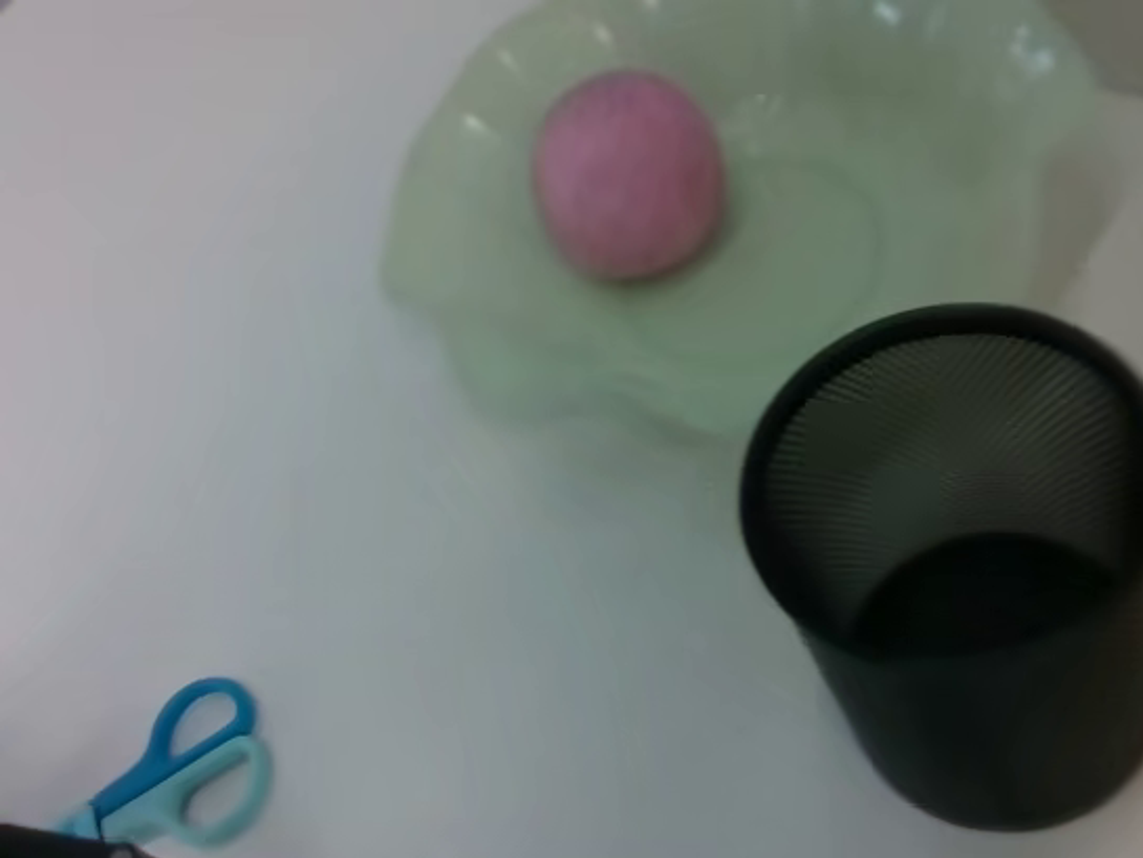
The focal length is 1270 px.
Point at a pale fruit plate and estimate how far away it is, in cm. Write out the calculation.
Pixel: (892, 131)
Opposite edges: (395, 216), (1041, 216)
Span in pixels = 1041 - 395 = 646 px
Physical span ≈ 20.0 cm
Depth = focal length · physical span / span in pixels = 1270 · 20.0 / 646 = 39.3 cm
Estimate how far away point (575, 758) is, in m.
0.354
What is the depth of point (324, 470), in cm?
44.0
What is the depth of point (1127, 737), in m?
0.284
